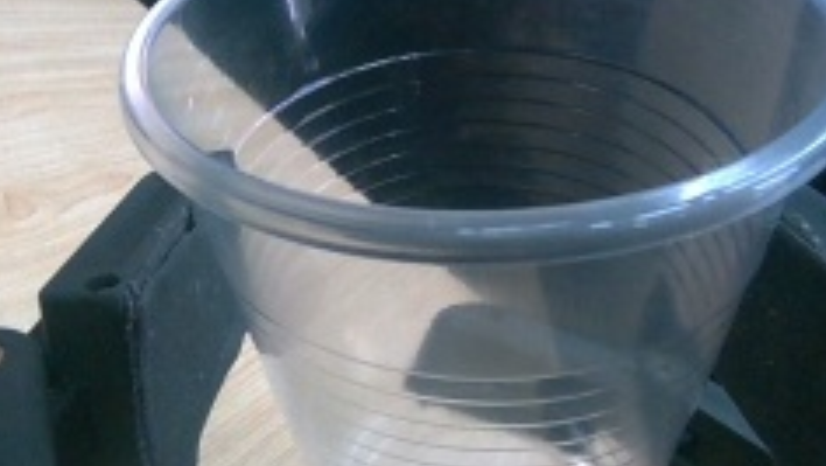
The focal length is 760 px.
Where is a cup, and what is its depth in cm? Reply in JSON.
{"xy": [491, 106], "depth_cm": 12.6}
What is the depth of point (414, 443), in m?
0.079
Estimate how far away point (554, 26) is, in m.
0.113
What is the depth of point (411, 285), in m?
0.064
